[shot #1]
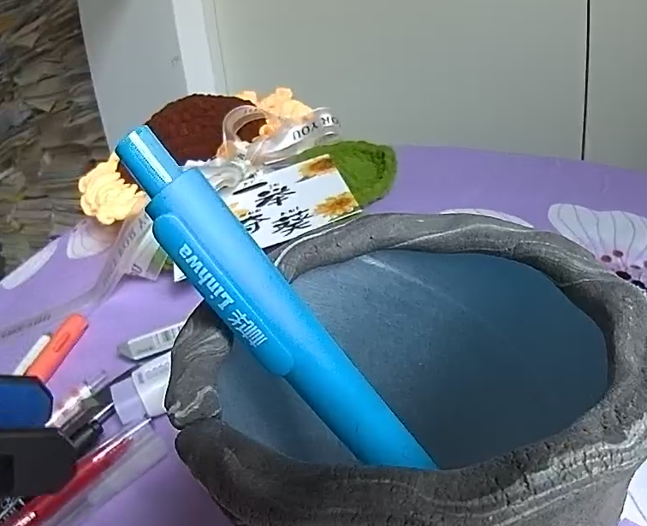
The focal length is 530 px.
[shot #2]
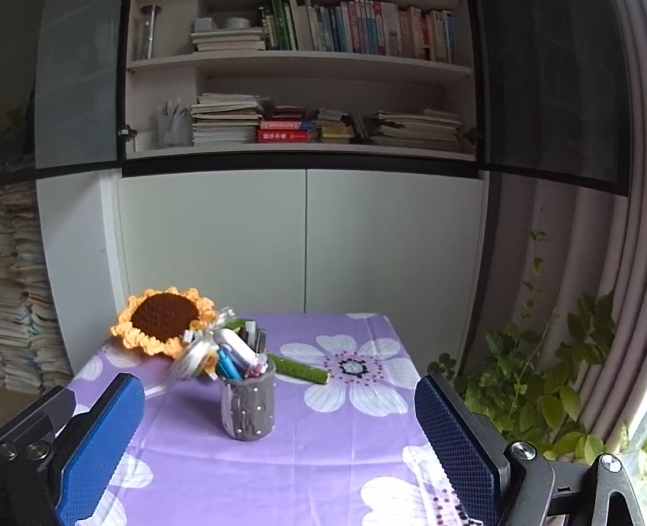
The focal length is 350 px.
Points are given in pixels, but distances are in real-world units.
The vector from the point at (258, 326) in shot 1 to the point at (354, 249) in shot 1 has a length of 31 mm.
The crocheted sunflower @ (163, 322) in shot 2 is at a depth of 582 mm.
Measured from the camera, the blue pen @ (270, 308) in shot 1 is 75 mm away.
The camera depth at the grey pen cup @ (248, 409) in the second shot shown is 395 mm.
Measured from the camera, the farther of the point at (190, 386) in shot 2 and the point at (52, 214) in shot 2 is the point at (52, 214) in shot 2.
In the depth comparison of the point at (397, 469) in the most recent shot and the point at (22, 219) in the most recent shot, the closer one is the point at (397, 469) in the most recent shot.
